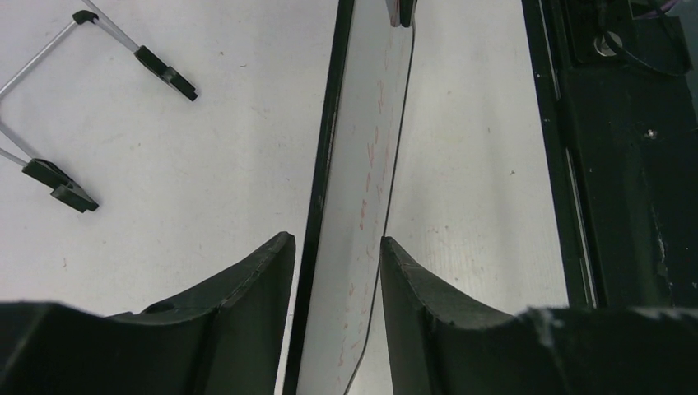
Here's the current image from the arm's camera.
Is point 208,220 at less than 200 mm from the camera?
no
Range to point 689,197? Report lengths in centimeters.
about 35.8 cm
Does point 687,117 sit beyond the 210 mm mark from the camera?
yes
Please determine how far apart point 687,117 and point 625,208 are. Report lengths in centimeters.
about 12.4 cm
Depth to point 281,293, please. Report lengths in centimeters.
about 12.2 cm
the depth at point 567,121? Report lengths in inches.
about 14.8 in
